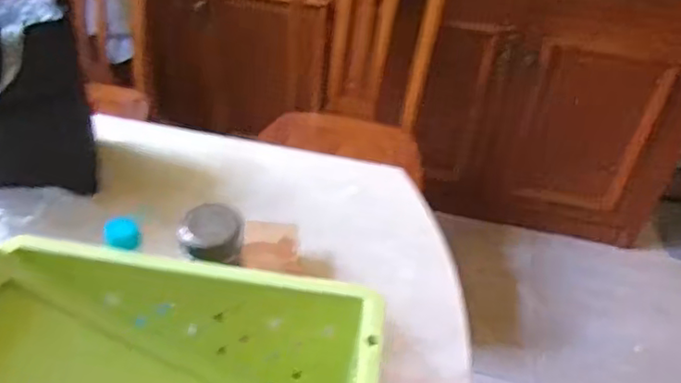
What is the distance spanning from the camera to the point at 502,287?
2.015 meters

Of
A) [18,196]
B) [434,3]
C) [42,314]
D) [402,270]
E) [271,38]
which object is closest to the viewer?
[42,314]

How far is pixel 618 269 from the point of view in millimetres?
2057

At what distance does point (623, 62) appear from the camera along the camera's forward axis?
1710 millimetres

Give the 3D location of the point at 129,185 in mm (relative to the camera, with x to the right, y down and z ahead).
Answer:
(-343, -10, 996)

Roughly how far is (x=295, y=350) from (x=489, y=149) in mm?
1400

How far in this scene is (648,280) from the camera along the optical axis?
2073 millimetres

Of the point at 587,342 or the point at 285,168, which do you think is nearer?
the point at 285,168

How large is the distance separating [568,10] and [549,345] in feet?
3.428

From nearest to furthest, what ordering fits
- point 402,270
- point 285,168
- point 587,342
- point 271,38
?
1. point 402,270
2. point 285,168
3. point 271,38
4. point 587,342

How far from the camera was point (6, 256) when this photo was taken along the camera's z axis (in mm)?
546

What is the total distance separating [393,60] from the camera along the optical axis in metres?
1.666

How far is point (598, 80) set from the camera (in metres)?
1.753

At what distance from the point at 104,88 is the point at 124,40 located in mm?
160

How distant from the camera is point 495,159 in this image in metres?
1.920

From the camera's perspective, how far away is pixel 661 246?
2.044 metres

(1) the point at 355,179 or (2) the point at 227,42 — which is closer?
(1) the point at 355,179

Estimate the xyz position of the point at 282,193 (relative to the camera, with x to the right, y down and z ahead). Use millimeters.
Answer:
(-96, 4, 1019)

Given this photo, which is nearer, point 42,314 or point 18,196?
point 42,314

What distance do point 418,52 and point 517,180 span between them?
575 millimetres

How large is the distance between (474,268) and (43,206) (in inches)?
58.71

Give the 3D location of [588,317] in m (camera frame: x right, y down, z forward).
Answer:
(0.814, 0.415, 2.017)

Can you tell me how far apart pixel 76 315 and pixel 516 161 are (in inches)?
62.75
